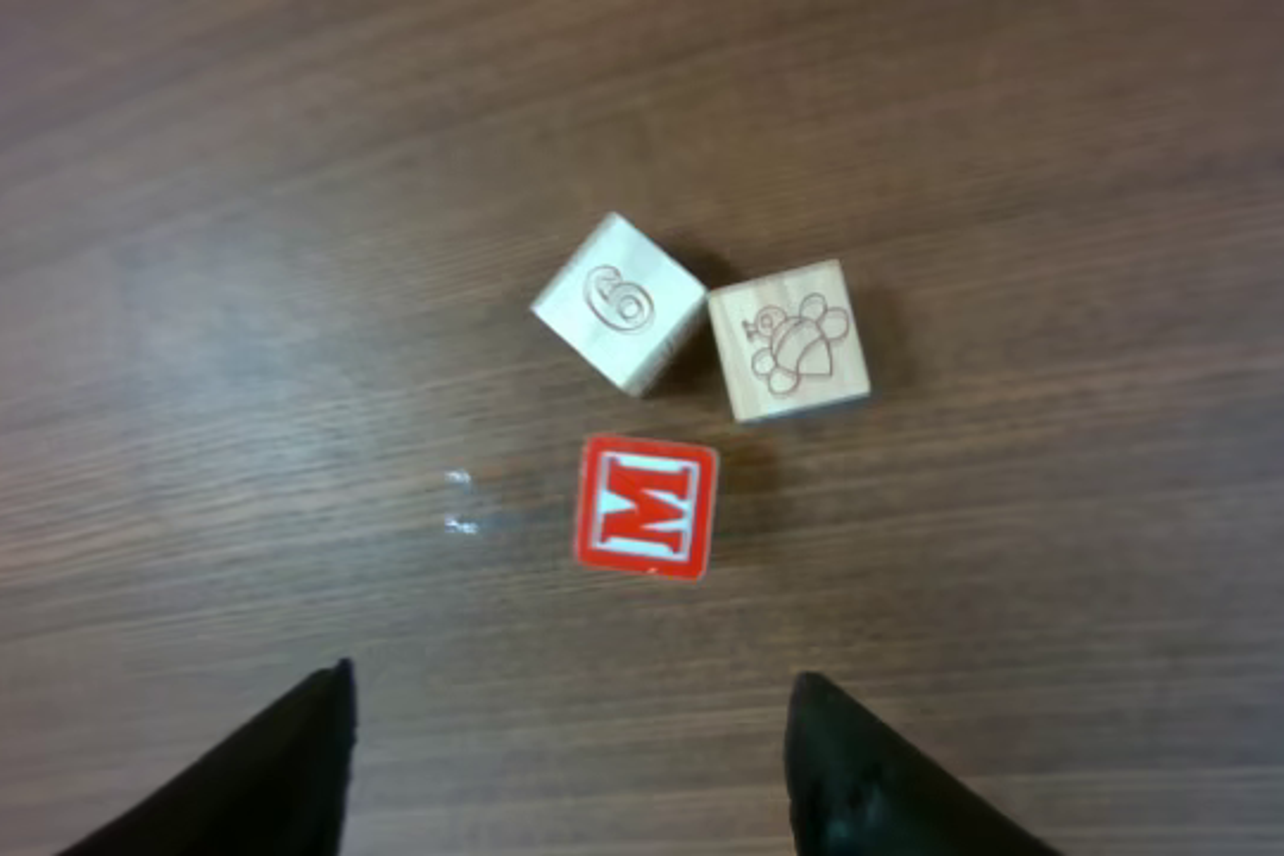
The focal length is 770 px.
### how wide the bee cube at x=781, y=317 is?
The real width of the bee cube at x=781, y=317 is roughly 30 mm.

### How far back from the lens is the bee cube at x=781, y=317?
The camera is separated from the bee cube at x=781, y=317 by 171 mm.

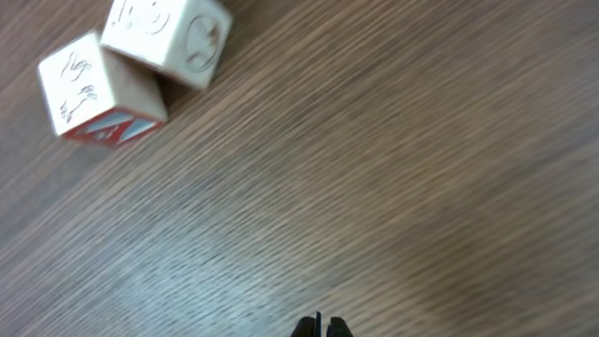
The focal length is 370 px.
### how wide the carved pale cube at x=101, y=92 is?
The real width of the carved pale cube at x=101, y=92 is roughly 39 mm.

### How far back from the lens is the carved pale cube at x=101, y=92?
The camera is separated from the carved pale cube at x=101, y=92 by 134 mm.

